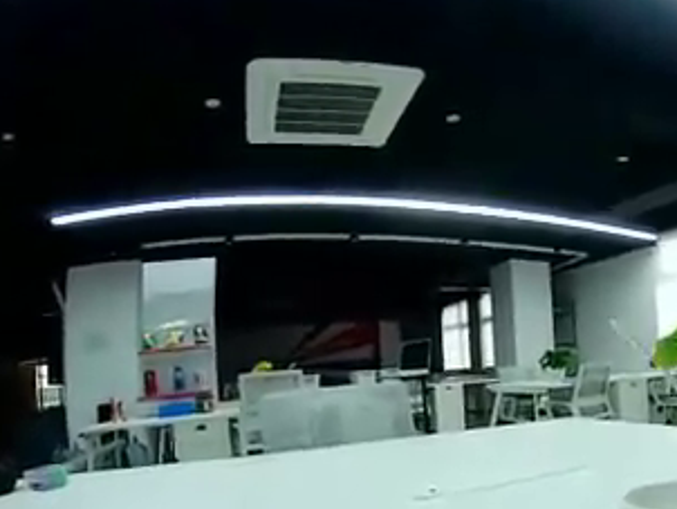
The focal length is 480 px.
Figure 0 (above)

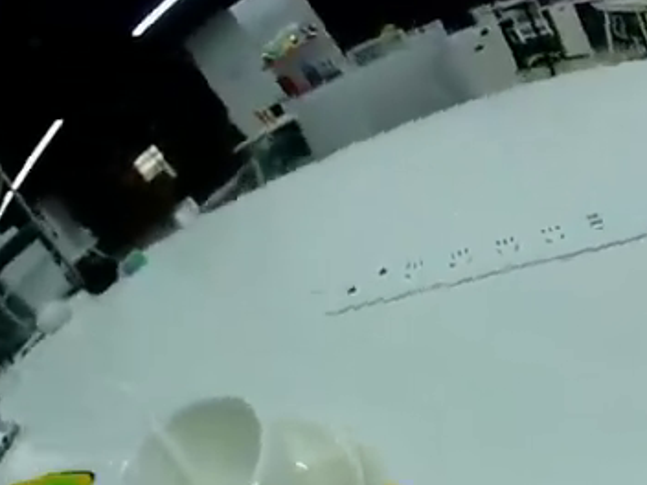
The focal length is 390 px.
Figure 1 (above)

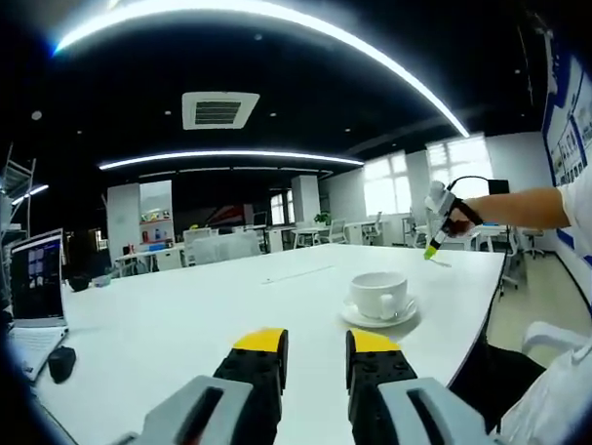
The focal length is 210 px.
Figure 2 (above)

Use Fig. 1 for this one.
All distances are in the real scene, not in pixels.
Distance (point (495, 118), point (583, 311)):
49cm.
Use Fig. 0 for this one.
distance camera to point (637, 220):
480cm.
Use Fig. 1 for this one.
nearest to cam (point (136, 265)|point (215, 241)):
Point (215, 241).
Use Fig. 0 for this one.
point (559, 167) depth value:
371cm.
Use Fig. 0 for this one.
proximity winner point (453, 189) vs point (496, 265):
Point (453, 189).
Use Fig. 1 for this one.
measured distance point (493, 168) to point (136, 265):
96cm.
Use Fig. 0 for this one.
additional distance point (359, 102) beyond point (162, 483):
187cm.
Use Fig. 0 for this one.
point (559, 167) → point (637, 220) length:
197cm.
